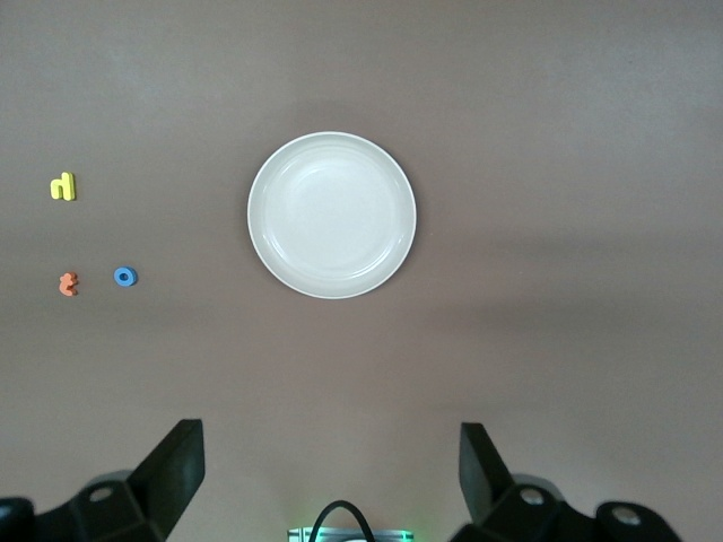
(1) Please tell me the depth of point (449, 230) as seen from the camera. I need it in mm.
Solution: 543
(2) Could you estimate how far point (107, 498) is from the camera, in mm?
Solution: 104
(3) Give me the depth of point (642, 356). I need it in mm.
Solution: 587
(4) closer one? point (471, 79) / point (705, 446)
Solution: point (471, 79)
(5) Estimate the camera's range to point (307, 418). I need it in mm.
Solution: 622
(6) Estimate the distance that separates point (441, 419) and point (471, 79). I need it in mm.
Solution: 445
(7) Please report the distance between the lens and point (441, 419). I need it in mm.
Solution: 618
